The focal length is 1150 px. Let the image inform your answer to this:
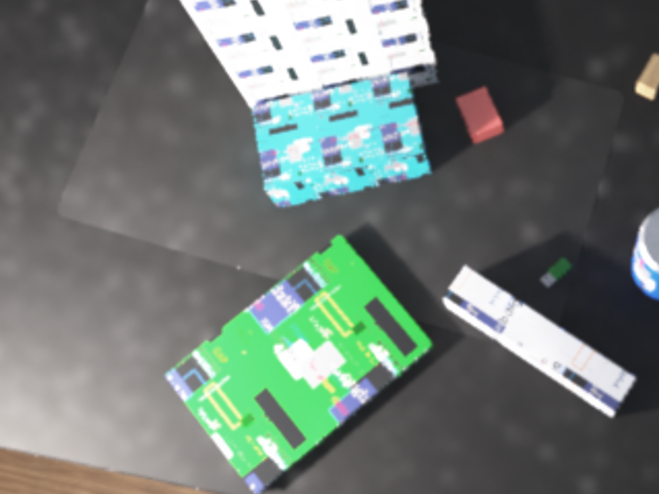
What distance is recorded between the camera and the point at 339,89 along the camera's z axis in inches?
49.04

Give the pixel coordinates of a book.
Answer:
(298, 364)

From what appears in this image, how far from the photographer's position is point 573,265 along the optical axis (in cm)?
121.1

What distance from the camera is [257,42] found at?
1142mm

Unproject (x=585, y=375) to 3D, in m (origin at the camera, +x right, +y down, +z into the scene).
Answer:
(0.254, 0.129, 1.133)

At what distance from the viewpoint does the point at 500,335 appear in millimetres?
1161

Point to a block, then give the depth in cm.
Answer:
(480,114), 124.9 cm

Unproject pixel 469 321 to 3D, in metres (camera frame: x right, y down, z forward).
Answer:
(0.147, 0.079, 1.211)

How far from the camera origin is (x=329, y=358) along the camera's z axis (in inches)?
47.88

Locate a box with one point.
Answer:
(540,342)

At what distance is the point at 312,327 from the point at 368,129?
216mm

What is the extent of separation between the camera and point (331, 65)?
1214 millimetres

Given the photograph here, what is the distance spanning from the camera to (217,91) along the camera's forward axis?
1341 millimetres

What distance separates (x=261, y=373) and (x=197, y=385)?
2.62 inches

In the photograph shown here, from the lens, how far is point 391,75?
1240 millimetres
